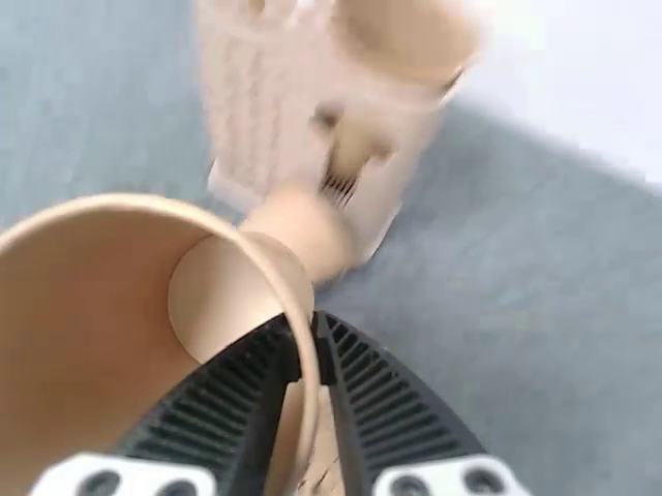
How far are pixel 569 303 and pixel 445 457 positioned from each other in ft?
1.13

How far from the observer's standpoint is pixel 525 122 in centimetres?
43.5

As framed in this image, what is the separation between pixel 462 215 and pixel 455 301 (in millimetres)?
87

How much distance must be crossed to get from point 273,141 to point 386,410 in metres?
0.20

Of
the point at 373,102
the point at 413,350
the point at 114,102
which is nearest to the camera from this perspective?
the point at 373,102

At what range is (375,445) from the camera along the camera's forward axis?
0.09m

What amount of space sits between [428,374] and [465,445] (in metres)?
0.26

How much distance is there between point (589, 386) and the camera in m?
0.34

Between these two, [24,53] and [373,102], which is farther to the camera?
[24,53]

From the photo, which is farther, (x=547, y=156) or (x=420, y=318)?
(x=547, y=156)

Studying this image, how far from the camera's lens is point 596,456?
12.41 inches

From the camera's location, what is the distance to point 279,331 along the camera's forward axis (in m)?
0.12

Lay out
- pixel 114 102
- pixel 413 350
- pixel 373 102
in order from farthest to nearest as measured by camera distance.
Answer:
pixel 114 102, pixel 413 350, pixel 373 102

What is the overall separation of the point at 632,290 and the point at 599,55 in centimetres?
19.2

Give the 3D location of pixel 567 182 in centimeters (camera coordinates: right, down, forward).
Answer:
(22.6, -5.8, 44.3)

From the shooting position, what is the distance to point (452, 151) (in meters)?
0.45

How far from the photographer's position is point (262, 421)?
9.6 centimetres

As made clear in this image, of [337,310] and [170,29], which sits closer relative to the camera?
[337,310]

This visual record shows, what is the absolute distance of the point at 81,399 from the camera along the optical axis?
14.9cm

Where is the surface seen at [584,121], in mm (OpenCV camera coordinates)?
(226, -107, 413)

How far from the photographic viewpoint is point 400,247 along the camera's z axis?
38.6 cm

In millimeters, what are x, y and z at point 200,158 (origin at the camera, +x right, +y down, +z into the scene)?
(-109, -74, 408)

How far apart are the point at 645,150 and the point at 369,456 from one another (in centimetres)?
44.2
